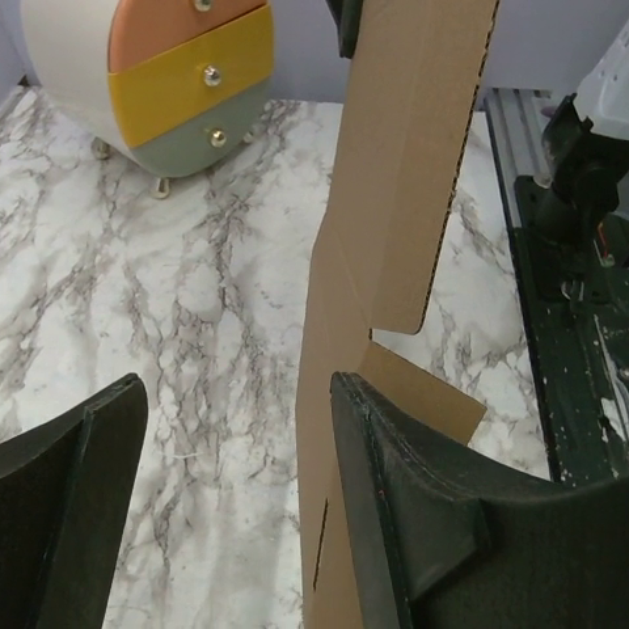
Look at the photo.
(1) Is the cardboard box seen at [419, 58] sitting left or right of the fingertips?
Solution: right
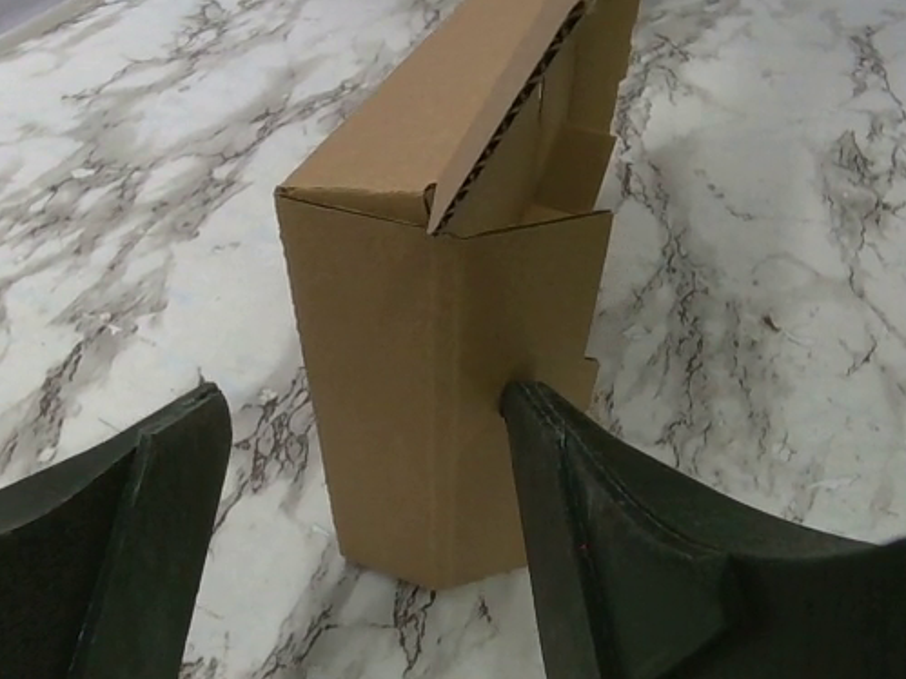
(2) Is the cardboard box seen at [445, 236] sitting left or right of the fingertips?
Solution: right
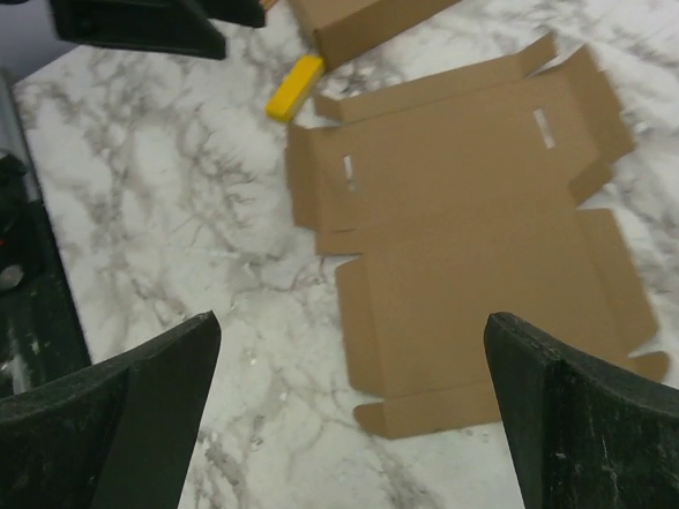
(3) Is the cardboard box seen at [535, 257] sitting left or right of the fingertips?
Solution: right
